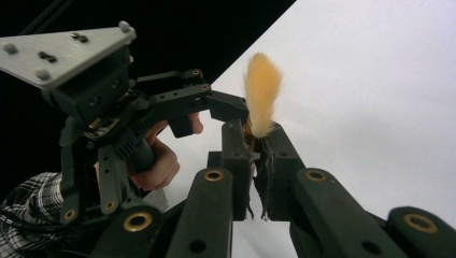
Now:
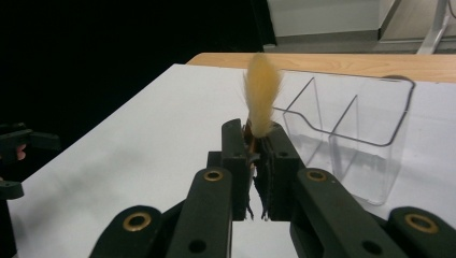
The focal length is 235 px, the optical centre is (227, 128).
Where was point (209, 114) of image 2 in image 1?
[390, 48]
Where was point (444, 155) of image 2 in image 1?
out of view
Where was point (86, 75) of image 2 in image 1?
[198, 26]
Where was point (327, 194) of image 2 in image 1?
on the gripper
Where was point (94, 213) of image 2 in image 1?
hidden
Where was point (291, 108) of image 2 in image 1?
out of view
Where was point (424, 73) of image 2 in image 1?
out of view
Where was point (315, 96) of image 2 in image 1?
out of view
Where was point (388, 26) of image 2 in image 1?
out of view
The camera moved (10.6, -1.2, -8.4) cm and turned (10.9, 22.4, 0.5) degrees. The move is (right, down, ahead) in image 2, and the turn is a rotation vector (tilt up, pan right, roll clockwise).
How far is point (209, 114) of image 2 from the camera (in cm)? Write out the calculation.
Match in image 1: (390, 48)
Lens distortion: small
With the camera's turn undone = (390, 48) rotated by (-10.9, -22.4, -0.5) degrees = (274, 103)
Disparity in x = 274 − 209 = 65 px
Pixels from centre = 274 − 227 = 47 px
Depth = (focal length × move right − pixels from centre × move ahead) / disparity = (235 × 10.6 − 47 × (-8.4)) / 65 = (2491 − (-394.8)) / 65 = 2885.8 / 65 = 44.4 cm
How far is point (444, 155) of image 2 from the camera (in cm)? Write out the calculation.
Match in image 1: out of view, so can't triangulate
Estimated depth ≈ 23.0 cm
